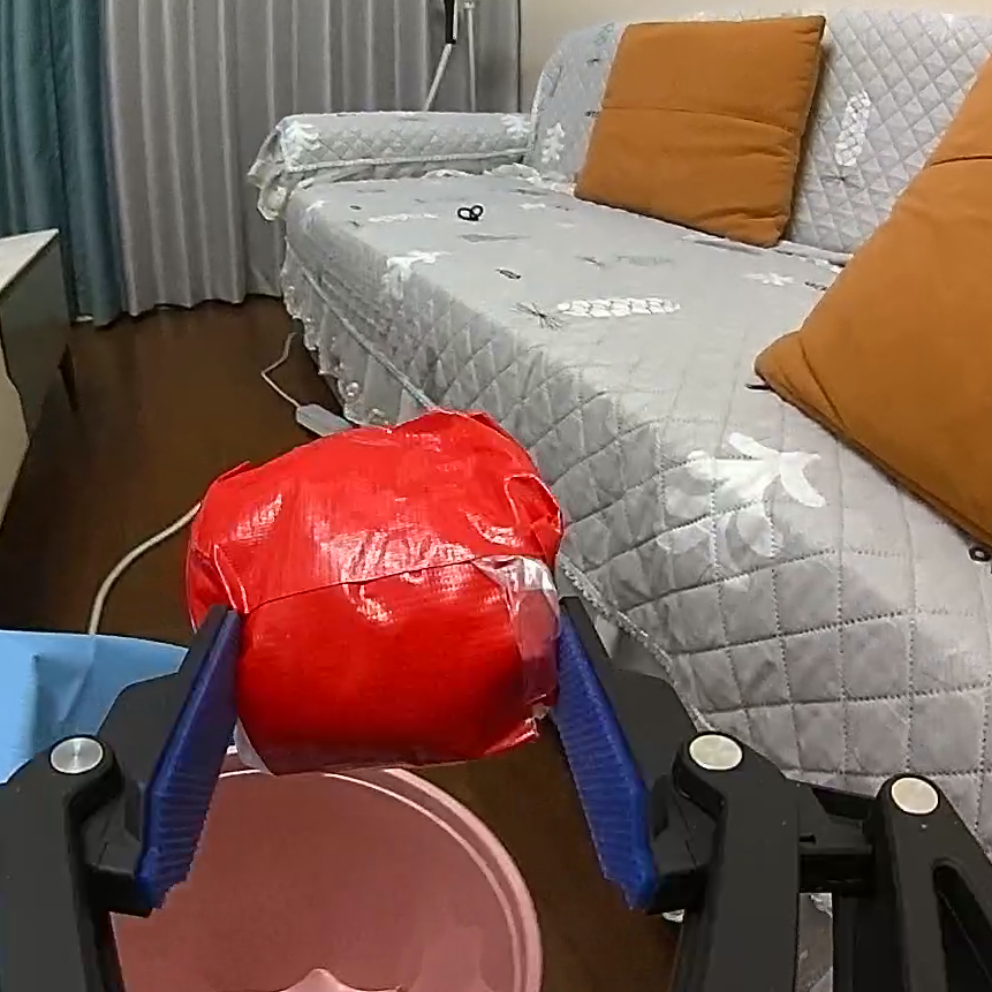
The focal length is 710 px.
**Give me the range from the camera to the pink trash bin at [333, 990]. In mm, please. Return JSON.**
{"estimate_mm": 445}

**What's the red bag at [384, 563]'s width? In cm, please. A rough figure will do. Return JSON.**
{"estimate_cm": 5}

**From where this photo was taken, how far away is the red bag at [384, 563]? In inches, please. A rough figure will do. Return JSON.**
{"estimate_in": 4}

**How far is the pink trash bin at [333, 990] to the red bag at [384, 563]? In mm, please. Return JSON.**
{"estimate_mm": 536}

